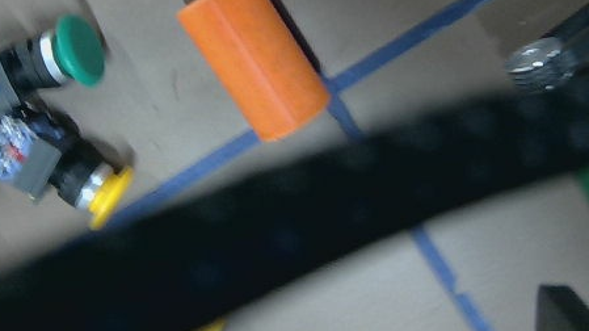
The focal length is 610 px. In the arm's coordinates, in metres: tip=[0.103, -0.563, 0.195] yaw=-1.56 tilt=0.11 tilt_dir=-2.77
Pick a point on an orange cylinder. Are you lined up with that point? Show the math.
Orange cylinder: at (235, 25)
Where the gripper would land: (311, 125)
Error right in the image ~ -0.037 m
Error up in the image ~ 0.055 m
Image right, in the arm's axes = (cos(yaw), sin(yaw)) = (cos(-1.56), sin(-1.56)) = (0.011, -1.000)
Image up, in the arm's axes = (-sin(yaw), cos(yaw)) = (1.000, 0.011)
Move = error right * image right + error up * image up = -0.037 * (0.011, -1.000) + 0.055 * (1.000, 0.011) = (0.055, 0.038) m
Goal = tip + move = (0.103, -0.563) + (0.055, 0.038) = (0.158, -0.525) m
Length of the move = sqrt(0.055**2 + 0.038**2) = 0.067 m
Lined up (within 0.02 m)? 0.067 >= 0.02, so no
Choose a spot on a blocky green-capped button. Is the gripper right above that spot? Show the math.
Blocky green-capped button: at (78, 47)
Where the gripper would land: (311, 125)
Error right in the image ~ -0.119 m
Error up in the image ~ 0.045 m
Image right, in the arm's axes = (cos(yaw), sin(yaw)) = (cos(-1.56), sin(-1.56)) = (0.011, -1.000)
Image up, in the arm's axes = (-sin(yaw), cos(yaw)) = (1.000, 0.011)
Move = error right * image right + error up * image up = -0.119 * (0.011, -1.000) + 0.045 * (1.000, 0.011) = (0.044, 0.119) m
Goal = tip + move = (0.103, -0.563) + (0.044, 0.119) = (0.147, -0.444) m
Length of the move = sqrt(0.044**2 + 0.119**2) = 0.127 m
Lined up (within 0.02 m)? 0.127 >= 0.02, so no
